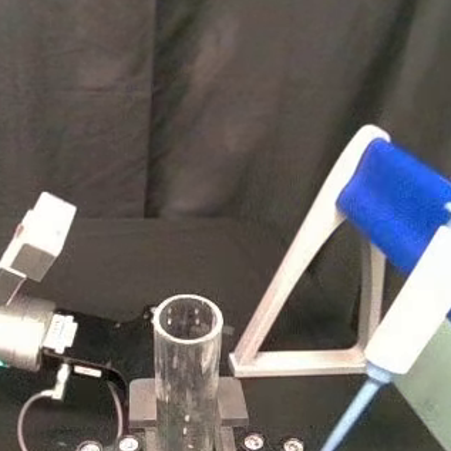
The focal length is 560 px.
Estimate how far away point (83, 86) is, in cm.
76.9
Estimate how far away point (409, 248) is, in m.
0.407
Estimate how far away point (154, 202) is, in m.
0.889
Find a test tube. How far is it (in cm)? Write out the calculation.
Location: (187, 319)
Opposite edges: (157, 401), (215, 401)
Size in the image = 215 - 157 = 58 px
Actual size: about 1.7 cm
Depth = focal length * actual size / size in the image = 560 * 1.7 / 58 = 16.4 cm
